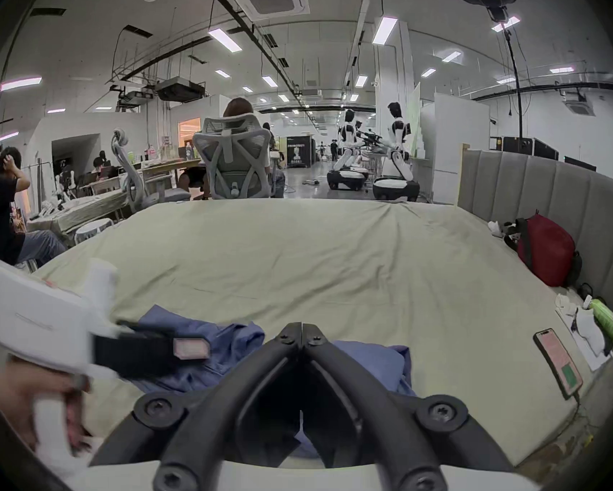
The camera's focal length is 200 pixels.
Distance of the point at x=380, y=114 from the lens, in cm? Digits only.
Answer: 468
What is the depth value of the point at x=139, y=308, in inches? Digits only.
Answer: 12
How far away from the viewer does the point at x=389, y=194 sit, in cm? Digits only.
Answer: 274
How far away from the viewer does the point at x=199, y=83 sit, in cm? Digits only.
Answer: 509
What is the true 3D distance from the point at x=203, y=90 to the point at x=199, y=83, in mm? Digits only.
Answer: 523
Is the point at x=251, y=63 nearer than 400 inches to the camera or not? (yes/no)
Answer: yes
